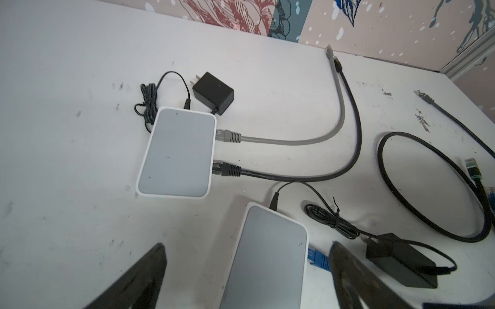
In gripper coordinates, the offset from the fingertips to the plug seen at 214,93 is 1.6 in to the left, 1.8 in up and 7.4 in forward.
